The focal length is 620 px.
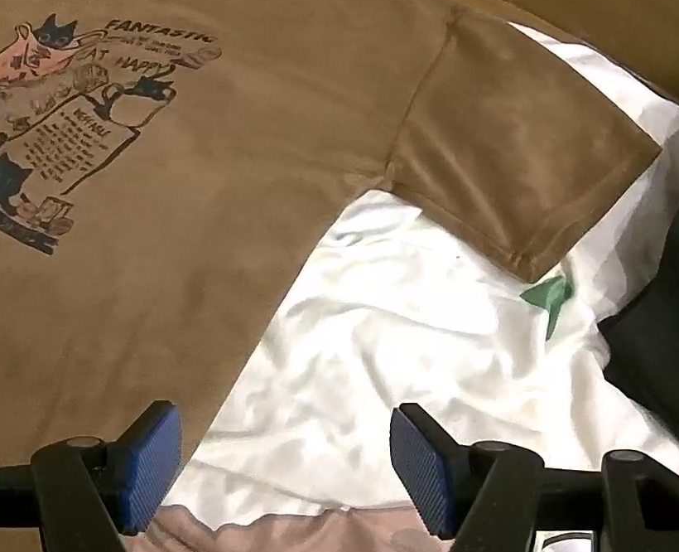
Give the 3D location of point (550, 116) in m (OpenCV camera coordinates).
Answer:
(0.169, -0.126, 0.457)

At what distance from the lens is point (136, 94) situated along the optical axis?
1.471 ft

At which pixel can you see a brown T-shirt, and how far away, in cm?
[99,239], 37.6 cm

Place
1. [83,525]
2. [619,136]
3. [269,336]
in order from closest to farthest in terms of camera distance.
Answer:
[83,525] < [269,336] < [619,136]

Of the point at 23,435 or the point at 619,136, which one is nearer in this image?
the point at 23,435

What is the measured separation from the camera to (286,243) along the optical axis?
388 mm

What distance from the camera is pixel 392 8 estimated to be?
50.6cm

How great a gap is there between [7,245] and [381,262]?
25.5 cm

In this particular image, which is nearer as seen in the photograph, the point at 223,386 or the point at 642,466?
the point at 642,466

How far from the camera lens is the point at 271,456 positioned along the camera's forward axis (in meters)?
0.343

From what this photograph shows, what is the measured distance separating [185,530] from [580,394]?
0.248 meters

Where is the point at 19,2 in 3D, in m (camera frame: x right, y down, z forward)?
(-0.324, -0.281, 0.519)

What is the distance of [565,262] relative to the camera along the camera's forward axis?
1.318 ft

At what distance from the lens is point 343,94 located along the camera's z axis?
450 millimetres

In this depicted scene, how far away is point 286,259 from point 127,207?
114mm

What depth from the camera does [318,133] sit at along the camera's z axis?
1.396 feet

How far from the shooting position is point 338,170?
0.416 metres

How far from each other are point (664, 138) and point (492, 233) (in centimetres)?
20.2
